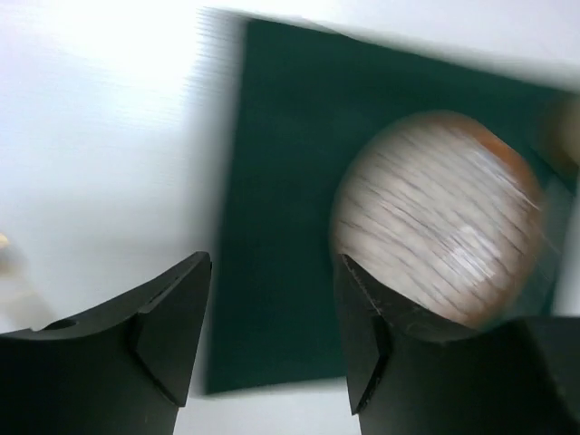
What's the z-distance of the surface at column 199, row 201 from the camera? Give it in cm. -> Looks like 31.3 cm.
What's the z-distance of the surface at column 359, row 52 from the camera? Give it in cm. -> Looks like 30.9 cm.
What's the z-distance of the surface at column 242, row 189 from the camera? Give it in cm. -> Looks like 31.5 cm.
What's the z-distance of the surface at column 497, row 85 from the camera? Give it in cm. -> Looks like 35.0 cm.
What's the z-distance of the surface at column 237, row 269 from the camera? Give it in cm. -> Looks like 33.3 cm.
